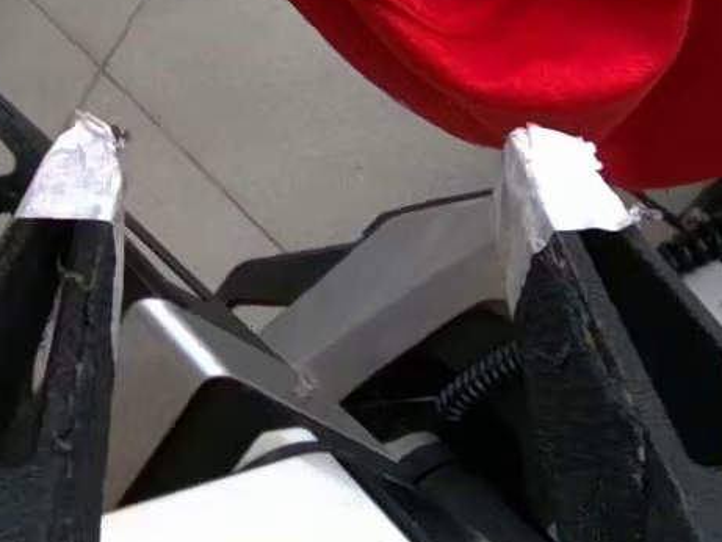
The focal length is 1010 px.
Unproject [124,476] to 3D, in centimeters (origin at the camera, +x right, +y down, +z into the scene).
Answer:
(-10.8, 9.3, 45.7)

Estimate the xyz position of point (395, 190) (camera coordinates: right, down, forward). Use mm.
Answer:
(29, -77, 951)

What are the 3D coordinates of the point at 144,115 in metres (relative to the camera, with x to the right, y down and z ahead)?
(-0.246, -0.177, 1.120)

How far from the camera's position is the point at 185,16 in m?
1.085

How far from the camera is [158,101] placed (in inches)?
43.44

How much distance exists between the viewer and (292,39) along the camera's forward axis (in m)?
1.017

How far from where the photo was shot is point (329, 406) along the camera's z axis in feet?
1.535

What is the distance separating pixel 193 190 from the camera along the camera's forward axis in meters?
1.071

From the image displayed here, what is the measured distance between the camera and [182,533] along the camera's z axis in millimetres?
332

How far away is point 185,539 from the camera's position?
33.1 centimetres

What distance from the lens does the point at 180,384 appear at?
44.3 cm

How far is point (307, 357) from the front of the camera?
2.204ft
